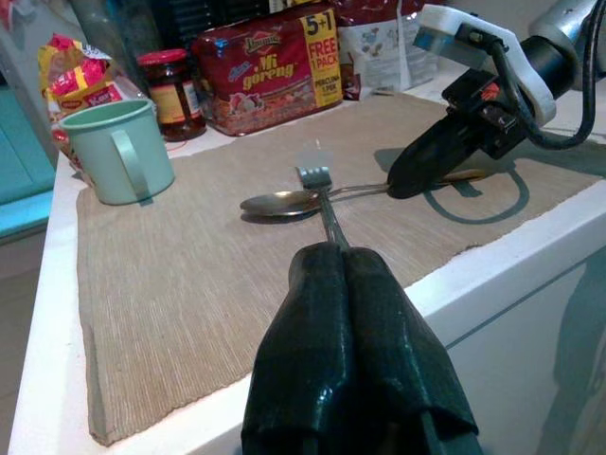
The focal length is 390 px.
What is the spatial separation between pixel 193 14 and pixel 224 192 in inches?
15.26

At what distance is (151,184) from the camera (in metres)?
0.36

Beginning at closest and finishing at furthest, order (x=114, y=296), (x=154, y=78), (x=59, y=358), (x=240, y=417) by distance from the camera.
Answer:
(x=240, y=417) → (x=59, y=358) → (x=114, y=296) → (x=154, y=78)

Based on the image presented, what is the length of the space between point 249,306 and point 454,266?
12.0 centimetres

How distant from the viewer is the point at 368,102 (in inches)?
20.62

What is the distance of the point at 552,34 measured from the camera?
0.827 ft

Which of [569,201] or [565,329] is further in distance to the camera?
[565,329]

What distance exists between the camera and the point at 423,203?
28.7 centimetres

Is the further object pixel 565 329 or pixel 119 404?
pixel 565 329

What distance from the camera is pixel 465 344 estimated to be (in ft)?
0.84

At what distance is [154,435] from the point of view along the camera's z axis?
160mm

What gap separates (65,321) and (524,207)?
1.001 feet

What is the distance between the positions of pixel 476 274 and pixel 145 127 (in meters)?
0.30

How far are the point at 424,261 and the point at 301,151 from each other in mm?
222

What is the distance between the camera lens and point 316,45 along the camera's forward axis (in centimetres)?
48.8

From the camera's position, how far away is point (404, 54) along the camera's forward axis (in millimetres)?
534

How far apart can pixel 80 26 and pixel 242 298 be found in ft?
1.50

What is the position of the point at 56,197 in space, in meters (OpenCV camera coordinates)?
(-0.260, -0.031, 0.398)

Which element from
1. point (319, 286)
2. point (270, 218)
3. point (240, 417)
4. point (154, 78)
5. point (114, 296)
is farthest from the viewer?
point (154, 78)

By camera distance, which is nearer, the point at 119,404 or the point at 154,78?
the point at 119,404

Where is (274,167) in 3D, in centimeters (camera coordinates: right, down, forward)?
(-3.3, -6.0, 38.8)

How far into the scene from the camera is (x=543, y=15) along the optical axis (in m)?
0.26

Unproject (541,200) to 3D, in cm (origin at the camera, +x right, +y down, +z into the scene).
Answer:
(16.4, -1.9, 26.9)
